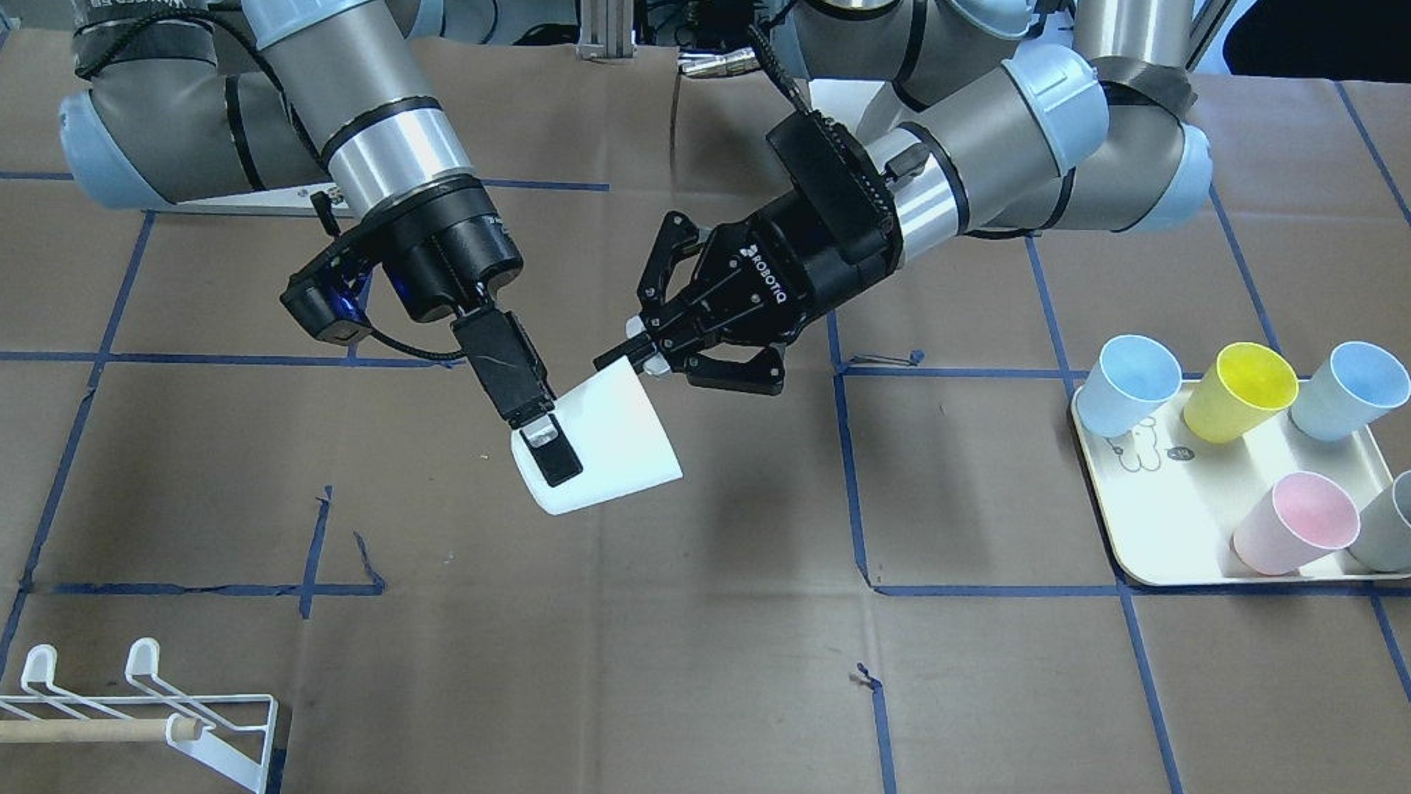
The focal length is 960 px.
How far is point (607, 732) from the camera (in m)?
0.793
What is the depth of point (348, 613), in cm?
83.3
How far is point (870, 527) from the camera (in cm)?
89.9
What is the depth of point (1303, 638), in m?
0.865
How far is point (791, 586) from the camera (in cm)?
86.4
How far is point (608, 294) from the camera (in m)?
1.018
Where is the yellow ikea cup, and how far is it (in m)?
(1245, 384), 0.944 m
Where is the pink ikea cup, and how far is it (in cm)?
(1305, 517), 87.7 cm
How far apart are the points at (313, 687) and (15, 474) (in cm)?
35.7
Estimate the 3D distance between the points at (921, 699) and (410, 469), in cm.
50.4
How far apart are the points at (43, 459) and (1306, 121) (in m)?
1.470
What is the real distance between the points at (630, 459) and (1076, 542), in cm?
53.3
